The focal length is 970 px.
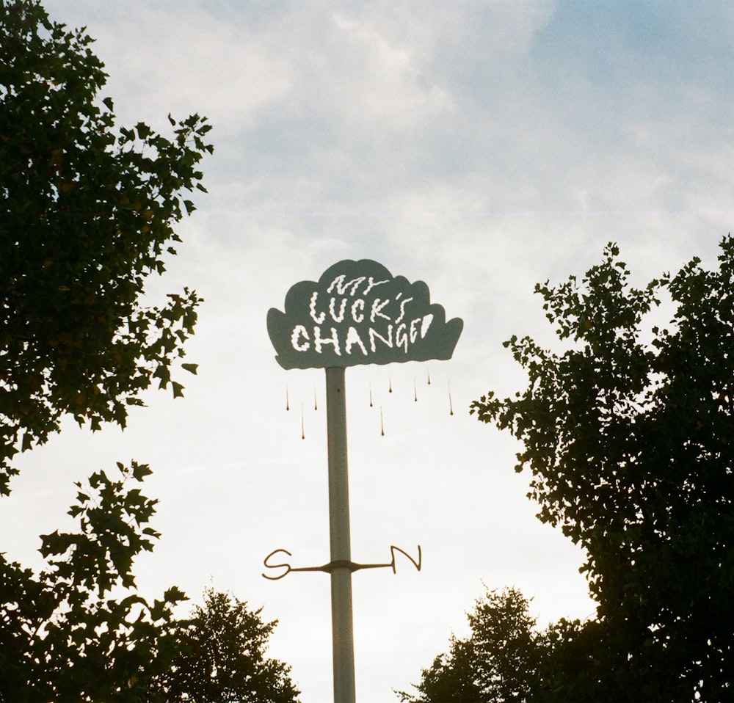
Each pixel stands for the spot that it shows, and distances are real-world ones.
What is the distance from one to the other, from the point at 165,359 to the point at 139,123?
2.91 meters

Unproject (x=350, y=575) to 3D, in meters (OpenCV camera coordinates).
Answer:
(-0.18, 2.50, 10.83)

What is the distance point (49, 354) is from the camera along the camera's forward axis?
36.0ft

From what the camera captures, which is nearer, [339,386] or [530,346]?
[339,386]

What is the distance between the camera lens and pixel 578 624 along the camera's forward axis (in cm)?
1769

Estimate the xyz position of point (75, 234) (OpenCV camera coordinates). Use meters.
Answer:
(-3.22, -1.29, 10.72)

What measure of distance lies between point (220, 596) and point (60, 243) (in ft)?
135

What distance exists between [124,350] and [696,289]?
1170cm

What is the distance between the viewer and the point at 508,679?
49.1 m

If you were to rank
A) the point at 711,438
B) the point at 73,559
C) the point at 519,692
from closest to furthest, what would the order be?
the point at 73,559
the point at 711,438
the point at 519,692

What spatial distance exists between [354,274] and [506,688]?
138 feet

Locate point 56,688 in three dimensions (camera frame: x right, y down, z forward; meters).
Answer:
(-3.01, 3.26, 9.39)

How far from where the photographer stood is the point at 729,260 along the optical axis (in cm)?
1869

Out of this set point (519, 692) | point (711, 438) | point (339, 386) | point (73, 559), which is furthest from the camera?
point (519, 692)

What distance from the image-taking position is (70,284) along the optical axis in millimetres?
10695

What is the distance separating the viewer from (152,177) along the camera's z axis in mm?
11719

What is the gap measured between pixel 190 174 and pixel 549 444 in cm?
950

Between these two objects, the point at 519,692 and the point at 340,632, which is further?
the point at 519,692

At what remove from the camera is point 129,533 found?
10070mm

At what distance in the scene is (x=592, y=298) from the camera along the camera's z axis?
19.4m

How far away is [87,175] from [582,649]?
39.5 ft

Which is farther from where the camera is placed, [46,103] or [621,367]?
[621,367]

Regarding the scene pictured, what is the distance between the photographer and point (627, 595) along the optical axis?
16484 millimetres
